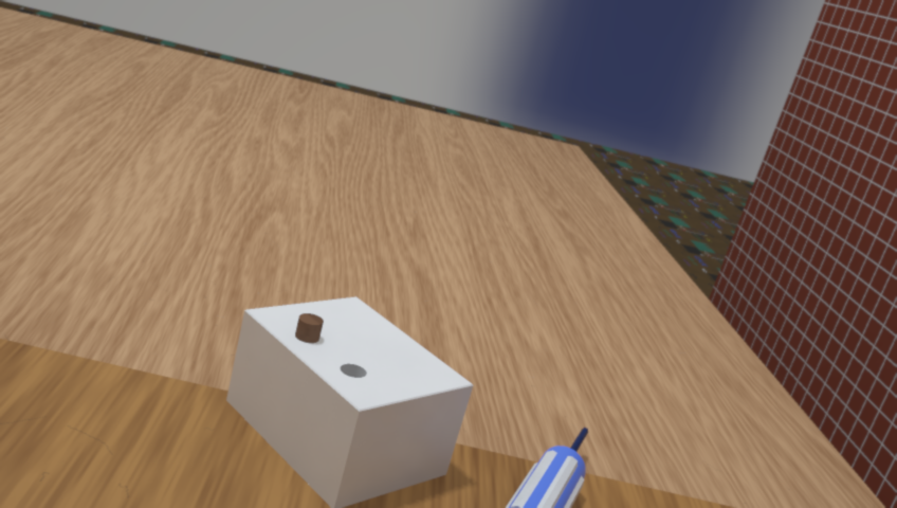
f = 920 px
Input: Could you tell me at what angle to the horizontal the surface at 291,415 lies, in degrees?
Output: 90
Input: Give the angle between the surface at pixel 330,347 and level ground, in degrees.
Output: 0
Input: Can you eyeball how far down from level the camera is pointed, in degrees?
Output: 19
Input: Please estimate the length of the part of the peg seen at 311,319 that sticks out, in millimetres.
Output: 8
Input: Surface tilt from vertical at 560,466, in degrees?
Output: 82
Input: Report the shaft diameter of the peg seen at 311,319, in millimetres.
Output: 10
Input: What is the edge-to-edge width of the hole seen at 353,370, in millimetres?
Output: 10
